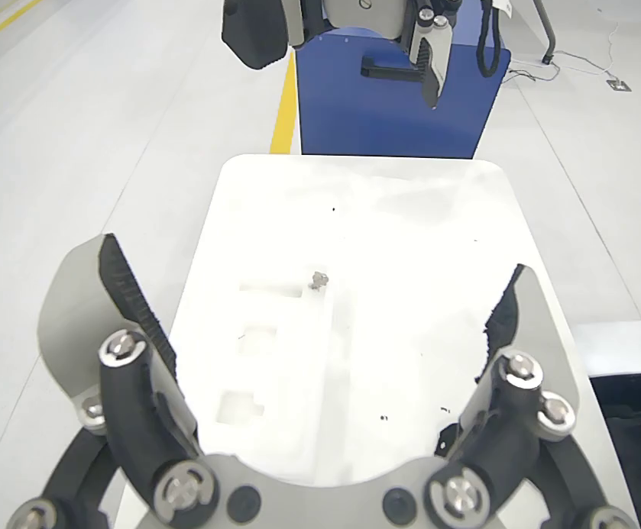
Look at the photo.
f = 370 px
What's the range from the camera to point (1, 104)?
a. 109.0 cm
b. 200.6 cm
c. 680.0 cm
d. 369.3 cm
b
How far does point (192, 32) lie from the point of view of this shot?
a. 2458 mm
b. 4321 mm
a
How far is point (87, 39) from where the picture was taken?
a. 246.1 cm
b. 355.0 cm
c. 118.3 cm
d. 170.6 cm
a
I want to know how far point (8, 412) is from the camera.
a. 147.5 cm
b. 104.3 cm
b
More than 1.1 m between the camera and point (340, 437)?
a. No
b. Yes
a
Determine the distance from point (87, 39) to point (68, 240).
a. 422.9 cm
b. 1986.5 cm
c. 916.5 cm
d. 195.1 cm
d
